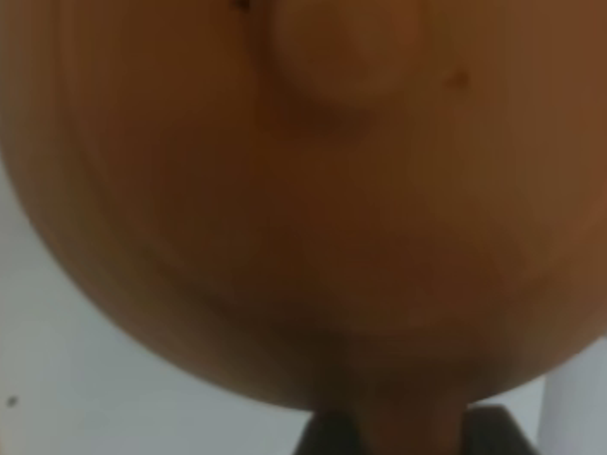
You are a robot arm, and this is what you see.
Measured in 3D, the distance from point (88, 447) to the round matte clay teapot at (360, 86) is 16.7 cm.
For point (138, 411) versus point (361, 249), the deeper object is point (138, 411).
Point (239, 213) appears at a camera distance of 13.7 cm.
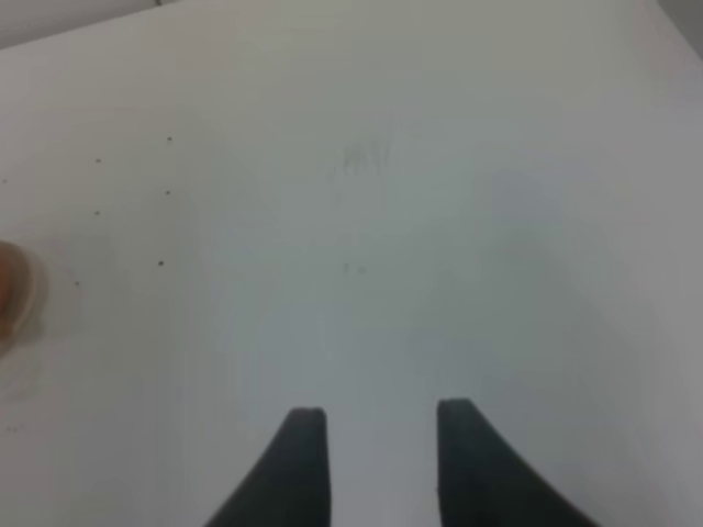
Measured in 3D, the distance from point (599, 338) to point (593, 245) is 6.3 cm.
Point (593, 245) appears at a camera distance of 41.4 cm.
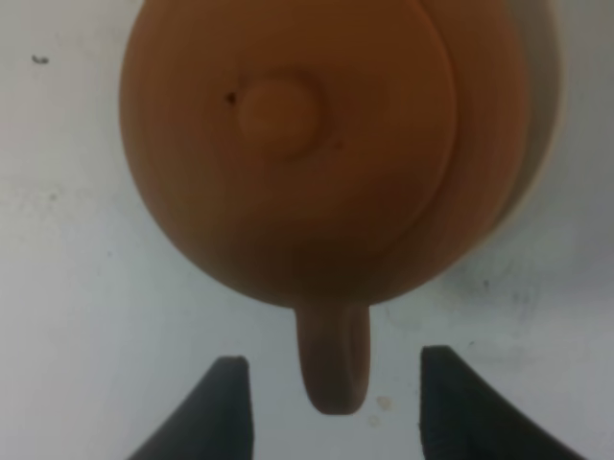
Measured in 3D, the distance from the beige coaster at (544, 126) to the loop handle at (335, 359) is 8.4 cm.
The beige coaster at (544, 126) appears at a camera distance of 15.5 cm.
